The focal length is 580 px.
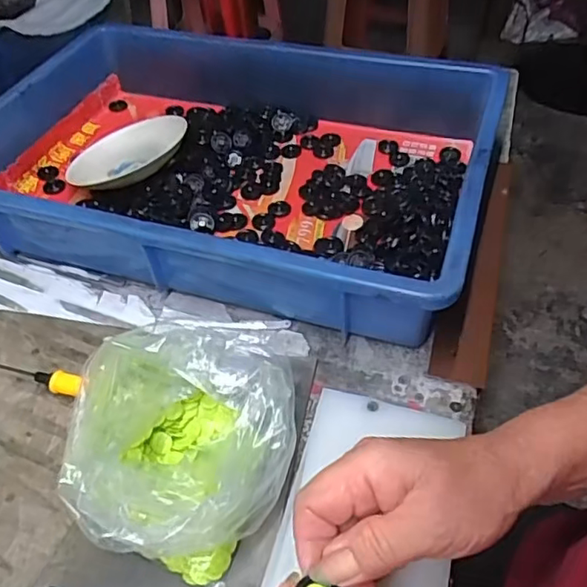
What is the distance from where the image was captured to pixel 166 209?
0.50 m

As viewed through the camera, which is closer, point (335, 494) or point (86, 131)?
point (335, 494)

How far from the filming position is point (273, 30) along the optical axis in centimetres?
175.5

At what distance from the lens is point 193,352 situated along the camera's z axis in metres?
0.37

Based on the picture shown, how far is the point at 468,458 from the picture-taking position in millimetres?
255

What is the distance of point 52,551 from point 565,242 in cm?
125.3

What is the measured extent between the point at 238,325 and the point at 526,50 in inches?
67.83

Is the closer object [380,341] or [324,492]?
[324,492]

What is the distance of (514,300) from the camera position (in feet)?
4.02

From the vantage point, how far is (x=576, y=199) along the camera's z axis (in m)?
1.38

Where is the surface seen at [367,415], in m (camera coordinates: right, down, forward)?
(0.047, 0.077, 0.370)

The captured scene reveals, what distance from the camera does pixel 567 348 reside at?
1.14m

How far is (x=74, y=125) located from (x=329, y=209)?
0.29 metres

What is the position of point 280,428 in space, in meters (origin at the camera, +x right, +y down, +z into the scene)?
(-0.007, 0.077, 0.335)

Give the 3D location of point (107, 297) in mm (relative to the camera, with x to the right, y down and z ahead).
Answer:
(-145, 3, 457)

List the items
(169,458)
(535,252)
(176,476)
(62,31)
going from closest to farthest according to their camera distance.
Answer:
(176,476) < (169,458) < (62,31) < (535,252)

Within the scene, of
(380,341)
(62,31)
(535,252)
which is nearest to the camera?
(380,341)

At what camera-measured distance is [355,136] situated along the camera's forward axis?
57.3 centimetres

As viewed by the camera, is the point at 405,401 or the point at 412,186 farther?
the point at 412,186

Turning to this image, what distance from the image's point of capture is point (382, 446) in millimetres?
258

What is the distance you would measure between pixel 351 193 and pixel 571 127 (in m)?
1.38

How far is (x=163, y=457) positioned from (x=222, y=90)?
0.42 m

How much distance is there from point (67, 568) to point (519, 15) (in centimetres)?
184.8
